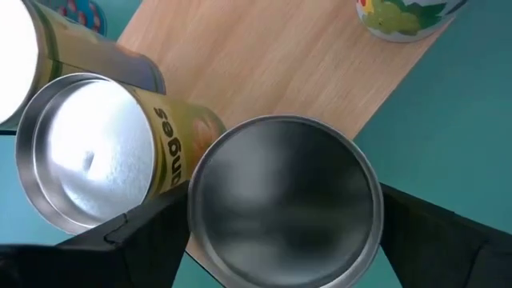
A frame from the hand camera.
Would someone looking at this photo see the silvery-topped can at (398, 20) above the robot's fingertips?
Yes.
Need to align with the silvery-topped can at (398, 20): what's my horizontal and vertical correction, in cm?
6.8 cm right, then 7.3 cm up.
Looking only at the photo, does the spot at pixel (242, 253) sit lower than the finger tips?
Yes.
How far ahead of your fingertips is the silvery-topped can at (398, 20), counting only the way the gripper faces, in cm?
6.3 cm.
